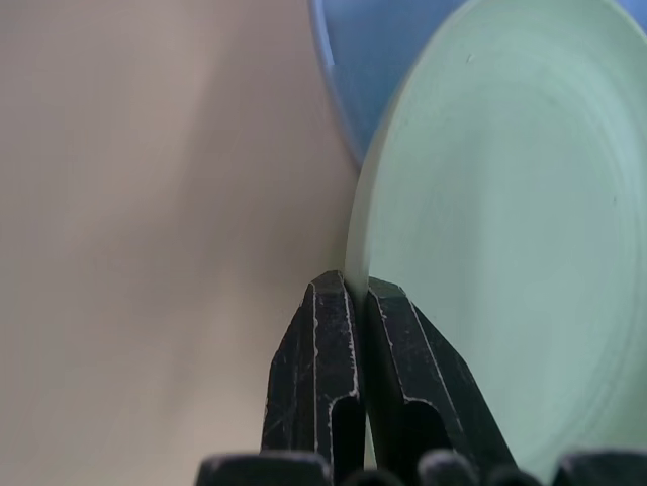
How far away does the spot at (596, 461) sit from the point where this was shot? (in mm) 52 mm.
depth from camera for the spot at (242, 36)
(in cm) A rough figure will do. 16 cm.
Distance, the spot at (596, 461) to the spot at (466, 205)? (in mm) 88 mm.
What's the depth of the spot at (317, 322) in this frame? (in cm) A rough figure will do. 7 cm.
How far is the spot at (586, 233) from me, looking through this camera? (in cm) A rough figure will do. 17 cm.
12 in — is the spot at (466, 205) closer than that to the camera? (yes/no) Yes.
